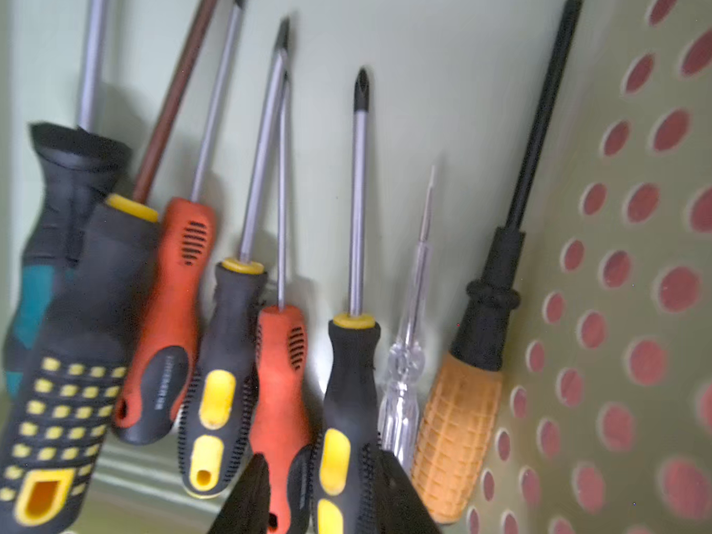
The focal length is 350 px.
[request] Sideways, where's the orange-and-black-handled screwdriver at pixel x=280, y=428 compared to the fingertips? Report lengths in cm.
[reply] Left: 1.8 cm.
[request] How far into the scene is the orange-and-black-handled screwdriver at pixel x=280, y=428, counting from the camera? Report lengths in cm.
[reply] About 12.3 cm.
